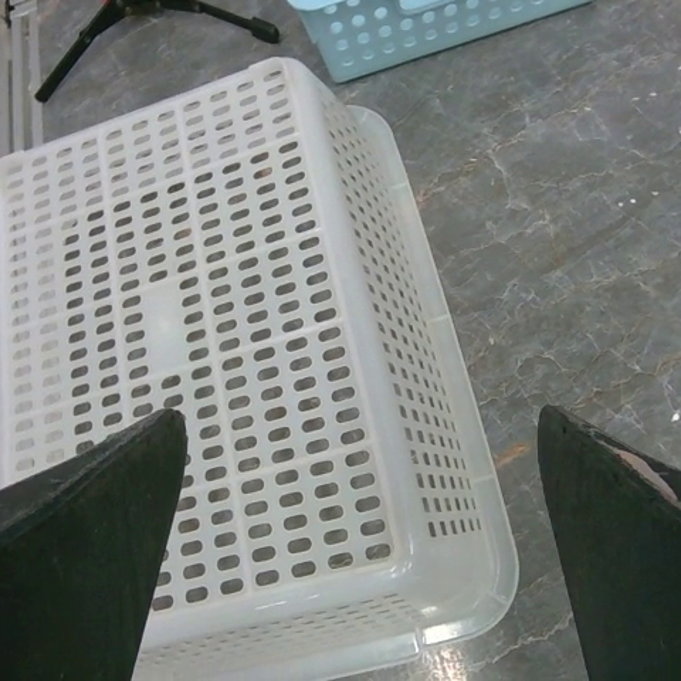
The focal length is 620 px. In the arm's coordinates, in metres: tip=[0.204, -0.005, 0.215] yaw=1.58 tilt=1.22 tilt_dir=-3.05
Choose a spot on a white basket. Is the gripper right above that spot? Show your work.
White basket: at (220, 291)
Where the gripper would land: (428, 477)
Offset right in the picture ≈ -0.094 m
Offset up in the picture ≈ 0.088 m
Picture right, in the arm's axes = (cos(yaw), sin(yaw)) = (cos(1.58), sin(1.58)) = (-0.009, 1.000)
Picture up, in the arm's axes = (-sin(yaw), cos(yaw)) = (-1.000, -0.009)
Move = offset right × picture right + offset up × picture up = -0.094 × (-0.009, 1.000) + 0.088 × (-1.000, -0.009) = (-0.087, -0.095) m
New position = tip + move = (0.204, -0.005) + (-0.087, -0.095) = (0.117, -0.100) m
Length of the move = √((-0.087)² + (-0.095)²) = 0.129 m
Lined up (within 0.02 m)? 0.129 ≥ 0.02, so no
